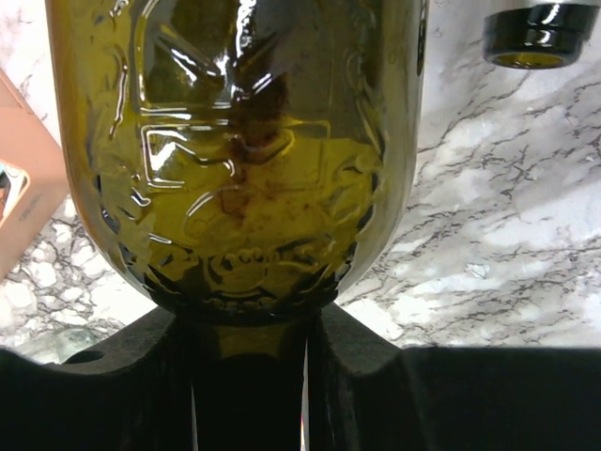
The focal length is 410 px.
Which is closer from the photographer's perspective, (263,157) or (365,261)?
(263,157)

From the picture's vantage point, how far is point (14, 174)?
10.91 inches

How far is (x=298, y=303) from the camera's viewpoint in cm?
8.7

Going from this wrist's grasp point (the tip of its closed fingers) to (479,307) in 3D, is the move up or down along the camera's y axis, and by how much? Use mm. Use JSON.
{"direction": "down", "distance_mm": 24}

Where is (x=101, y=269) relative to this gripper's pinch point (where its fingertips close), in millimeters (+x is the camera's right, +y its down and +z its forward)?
(-139, 14, 158)

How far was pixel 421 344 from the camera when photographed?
0.239m

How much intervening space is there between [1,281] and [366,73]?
1.312 ft

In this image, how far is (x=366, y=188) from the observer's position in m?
0.081

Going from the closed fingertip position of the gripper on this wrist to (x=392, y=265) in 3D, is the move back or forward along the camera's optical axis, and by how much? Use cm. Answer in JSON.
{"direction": "forward", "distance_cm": 8.8}

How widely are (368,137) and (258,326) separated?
0.046 metres

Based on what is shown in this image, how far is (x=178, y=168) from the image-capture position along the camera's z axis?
7.1 centimetres

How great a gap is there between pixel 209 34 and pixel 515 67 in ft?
0.505

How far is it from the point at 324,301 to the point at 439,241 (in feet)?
0.498

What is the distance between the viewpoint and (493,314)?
0.224 m

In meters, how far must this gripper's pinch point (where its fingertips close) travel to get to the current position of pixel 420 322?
0.127

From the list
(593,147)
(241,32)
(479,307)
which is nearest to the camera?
(241,32)

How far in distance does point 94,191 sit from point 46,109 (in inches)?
11.01

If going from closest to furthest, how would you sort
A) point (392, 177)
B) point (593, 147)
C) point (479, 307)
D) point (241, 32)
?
point (241, 32) < point (392, 177) < point (593, 147) < point (479, 307)

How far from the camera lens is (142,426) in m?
0.065

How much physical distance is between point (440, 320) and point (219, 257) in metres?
0.188

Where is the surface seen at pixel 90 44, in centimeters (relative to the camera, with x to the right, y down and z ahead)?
(-3.7, -3.2, 6.9)

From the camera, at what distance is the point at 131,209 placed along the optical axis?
2.98 inches

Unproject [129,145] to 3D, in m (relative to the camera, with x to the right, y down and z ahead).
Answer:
(-0.031, -0.015, 0.072)

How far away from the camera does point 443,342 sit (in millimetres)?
234

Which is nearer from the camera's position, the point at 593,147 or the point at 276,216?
the point at 276,216

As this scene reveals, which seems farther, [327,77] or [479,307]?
[479,307]

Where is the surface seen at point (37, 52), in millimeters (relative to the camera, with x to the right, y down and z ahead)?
(-199, -131, 292)
